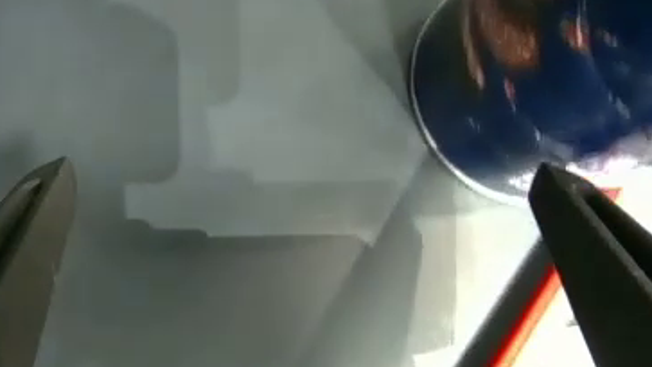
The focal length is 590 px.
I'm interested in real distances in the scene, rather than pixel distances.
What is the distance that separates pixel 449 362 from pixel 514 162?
0.056m

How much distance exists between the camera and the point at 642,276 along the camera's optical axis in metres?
0.097

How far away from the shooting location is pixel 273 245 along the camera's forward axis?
0.158m

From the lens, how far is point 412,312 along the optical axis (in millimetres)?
161

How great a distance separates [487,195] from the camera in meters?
0.171

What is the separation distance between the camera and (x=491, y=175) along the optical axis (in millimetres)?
159

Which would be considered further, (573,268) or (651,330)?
(573,268)

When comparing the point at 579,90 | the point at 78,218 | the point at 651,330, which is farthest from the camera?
the point at 78,218

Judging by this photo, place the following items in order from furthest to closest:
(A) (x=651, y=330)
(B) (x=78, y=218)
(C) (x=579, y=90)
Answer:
(B) (x=78, y=218) > (C) (x=579, y=90) > (A) (x=651, y=330)

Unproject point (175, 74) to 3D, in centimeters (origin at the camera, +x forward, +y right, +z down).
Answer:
(16.3, -4.2, -3.0)

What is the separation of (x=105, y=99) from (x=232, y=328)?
0.071 m

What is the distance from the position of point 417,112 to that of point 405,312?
0.056 meters

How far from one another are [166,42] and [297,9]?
3.9 cm

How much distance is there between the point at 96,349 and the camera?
0.145 meters

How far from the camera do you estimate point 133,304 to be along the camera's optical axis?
0.488 ft

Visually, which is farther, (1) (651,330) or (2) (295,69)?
(2) (295,69)

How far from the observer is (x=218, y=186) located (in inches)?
6.26

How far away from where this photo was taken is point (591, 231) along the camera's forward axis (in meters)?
0.108

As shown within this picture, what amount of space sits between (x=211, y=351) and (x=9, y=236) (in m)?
0.069

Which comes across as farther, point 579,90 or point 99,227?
point 99,227

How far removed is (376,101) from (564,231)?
0.233 feet

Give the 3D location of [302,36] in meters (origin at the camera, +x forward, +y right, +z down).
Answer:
(0.172, -0.007, -0.042)

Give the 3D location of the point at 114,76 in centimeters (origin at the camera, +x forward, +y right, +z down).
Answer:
(16.0, -5.9, -3.0)
